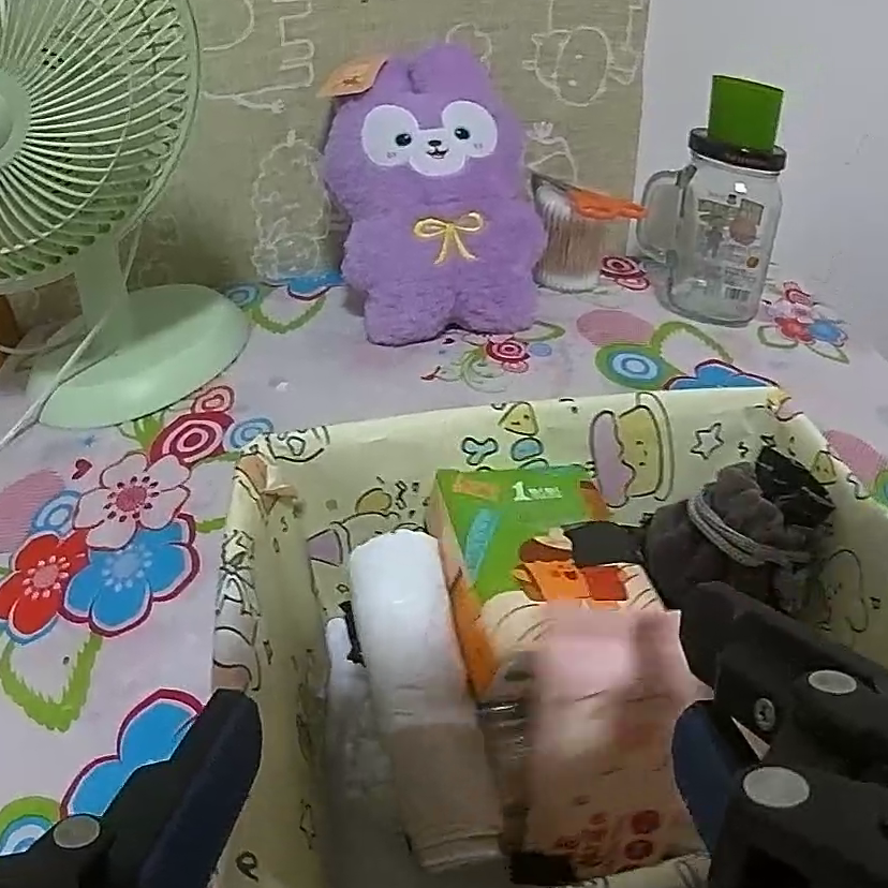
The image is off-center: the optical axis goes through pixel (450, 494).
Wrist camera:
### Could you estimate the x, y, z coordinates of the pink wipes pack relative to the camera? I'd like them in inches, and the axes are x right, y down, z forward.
(1.3, 2.4, 6.4)

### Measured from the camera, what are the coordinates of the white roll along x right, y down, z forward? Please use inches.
(-0.5, 1.3, 6.9)

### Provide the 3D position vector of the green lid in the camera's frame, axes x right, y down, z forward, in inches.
(7.5, -10.9, 13.8)

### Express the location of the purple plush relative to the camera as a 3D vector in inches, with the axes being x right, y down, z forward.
(-0.5, -8.4, 15.0)

